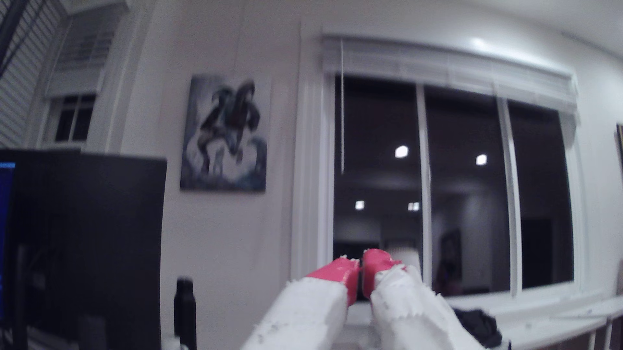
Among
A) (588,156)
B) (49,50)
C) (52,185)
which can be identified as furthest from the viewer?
(588,156)

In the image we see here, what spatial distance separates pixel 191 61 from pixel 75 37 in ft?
3.284

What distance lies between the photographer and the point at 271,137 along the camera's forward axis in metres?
2.360

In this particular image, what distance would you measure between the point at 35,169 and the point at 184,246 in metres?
1.506

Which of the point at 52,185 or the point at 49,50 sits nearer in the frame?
the point at 52,185

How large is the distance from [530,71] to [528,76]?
58 millimetres

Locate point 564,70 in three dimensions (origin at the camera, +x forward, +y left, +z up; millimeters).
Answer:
(2542, -1905, 907)

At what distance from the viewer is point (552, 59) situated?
2.644 metres

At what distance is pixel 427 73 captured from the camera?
8.247 ft

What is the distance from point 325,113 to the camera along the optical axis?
7.909 ft

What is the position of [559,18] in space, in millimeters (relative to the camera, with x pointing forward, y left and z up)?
(2634, -2041, 1456)

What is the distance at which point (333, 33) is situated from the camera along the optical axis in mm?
2494

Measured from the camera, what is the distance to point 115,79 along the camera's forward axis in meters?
2.036

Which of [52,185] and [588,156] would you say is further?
[588,156]

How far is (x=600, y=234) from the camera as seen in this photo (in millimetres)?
2320

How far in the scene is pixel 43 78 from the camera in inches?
77.89

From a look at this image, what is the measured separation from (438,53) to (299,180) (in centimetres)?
129.6

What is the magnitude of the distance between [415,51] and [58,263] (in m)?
2.453

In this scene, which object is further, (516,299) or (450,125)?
(450,125)

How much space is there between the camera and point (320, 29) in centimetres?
255.4

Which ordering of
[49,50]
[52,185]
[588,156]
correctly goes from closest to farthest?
1. [52,185]
2. [49,50]
3. [588,156]

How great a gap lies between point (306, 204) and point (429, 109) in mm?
1051

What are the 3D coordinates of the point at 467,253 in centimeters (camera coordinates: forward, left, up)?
(237.8, -88.7, -44.6)
